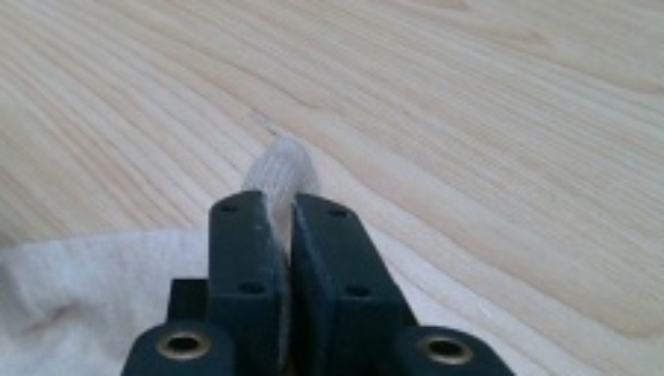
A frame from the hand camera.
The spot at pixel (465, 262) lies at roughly 0.198 metres from the camera.
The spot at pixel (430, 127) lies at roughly 0.239 metres from the camera.
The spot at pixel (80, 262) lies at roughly 0.178 metres from the camera.
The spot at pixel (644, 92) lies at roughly 0.258 metres from the camera.
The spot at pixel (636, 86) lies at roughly 0.260 metres from the camera.
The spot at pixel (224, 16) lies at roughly 0.284 metres from the camera.
